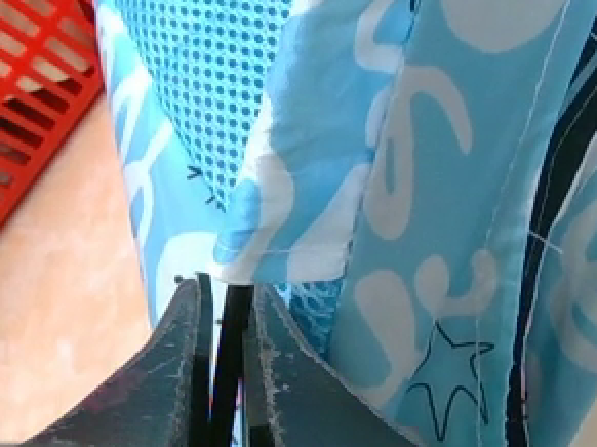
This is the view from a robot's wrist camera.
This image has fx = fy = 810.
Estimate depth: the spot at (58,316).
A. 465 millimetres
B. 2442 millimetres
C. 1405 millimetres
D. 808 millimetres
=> A
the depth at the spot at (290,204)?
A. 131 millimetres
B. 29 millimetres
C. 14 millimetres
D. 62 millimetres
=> A
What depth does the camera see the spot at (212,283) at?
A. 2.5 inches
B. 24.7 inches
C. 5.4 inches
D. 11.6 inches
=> C
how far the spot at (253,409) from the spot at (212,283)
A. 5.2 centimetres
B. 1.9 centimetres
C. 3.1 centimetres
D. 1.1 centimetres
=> A
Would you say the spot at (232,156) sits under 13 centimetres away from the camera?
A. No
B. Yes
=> A
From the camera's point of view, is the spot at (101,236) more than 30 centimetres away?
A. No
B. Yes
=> B
